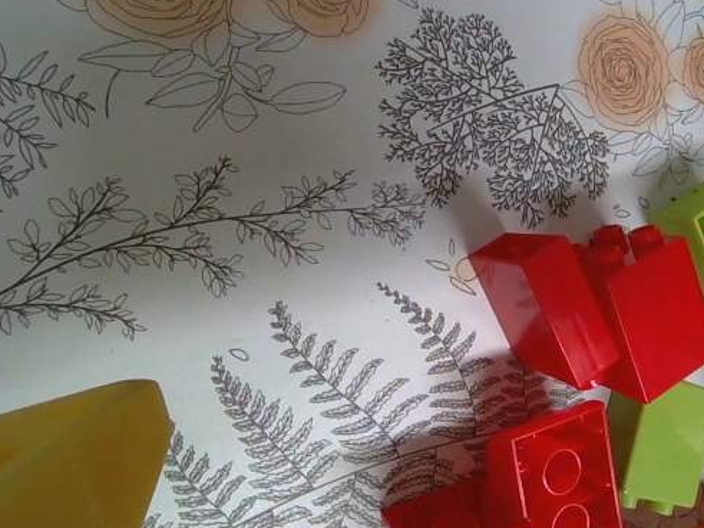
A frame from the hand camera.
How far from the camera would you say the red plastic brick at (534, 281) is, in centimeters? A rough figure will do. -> 14 cm
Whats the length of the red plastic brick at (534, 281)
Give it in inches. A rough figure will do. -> 2 in
